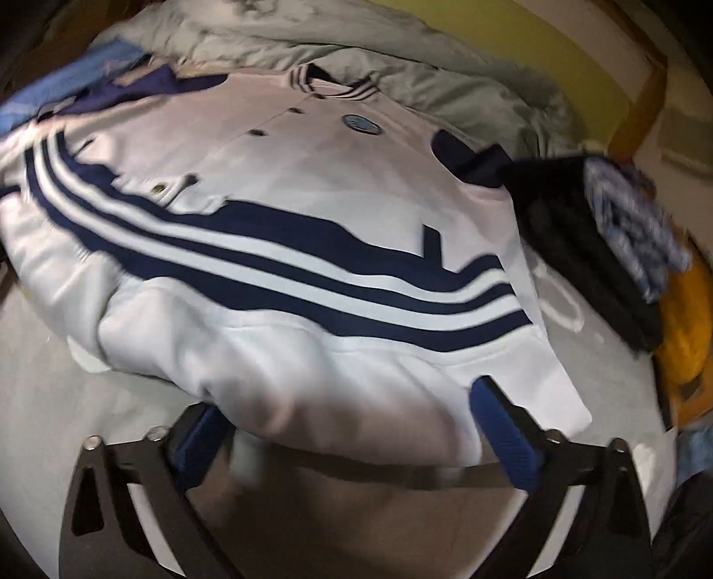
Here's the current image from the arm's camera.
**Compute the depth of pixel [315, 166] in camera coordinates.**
Approx. 227 millimetres

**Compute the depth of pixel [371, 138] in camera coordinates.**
Approx. 317 millimetres

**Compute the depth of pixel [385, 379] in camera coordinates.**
Approx. 110 millimetres

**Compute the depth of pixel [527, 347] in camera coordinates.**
Approx. 124 millimetres

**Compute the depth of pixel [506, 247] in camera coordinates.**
Approx. 217 millimetres

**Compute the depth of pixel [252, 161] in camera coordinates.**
Approx. 205 millimetres

